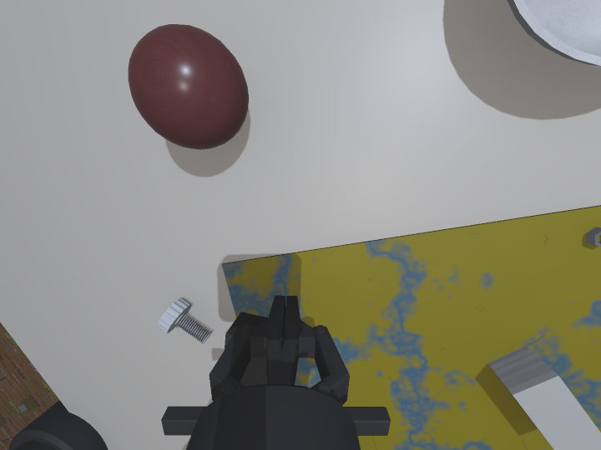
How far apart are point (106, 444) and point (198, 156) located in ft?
0.97

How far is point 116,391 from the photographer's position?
22.2 cm

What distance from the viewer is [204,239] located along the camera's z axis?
0.18 metres

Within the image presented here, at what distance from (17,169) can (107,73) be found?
0.11 metres

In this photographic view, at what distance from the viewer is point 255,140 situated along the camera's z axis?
6.18 inches

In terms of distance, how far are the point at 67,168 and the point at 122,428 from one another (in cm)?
24.0

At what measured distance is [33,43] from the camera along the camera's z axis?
16.8 centimetres

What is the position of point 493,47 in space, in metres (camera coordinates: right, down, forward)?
(0.101, -0.093, 0.128)

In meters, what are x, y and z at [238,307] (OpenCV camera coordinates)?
(-0.046, 0.061, 0.181)

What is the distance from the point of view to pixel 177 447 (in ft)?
0.73

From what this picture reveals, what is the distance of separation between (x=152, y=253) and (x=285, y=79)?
0.16 m

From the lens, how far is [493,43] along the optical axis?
0.13 metres

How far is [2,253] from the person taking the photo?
0.690 ft

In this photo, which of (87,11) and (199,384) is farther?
(199,384)

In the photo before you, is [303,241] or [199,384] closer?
[303,241]

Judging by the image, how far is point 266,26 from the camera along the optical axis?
143mm

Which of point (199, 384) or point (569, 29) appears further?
point (199, 384)

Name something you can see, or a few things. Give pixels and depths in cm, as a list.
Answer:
- block (547, 401): 13.4 cm
- bolt (182, 321): 17.6 cm
- ball (188, 87): 10.4 cm
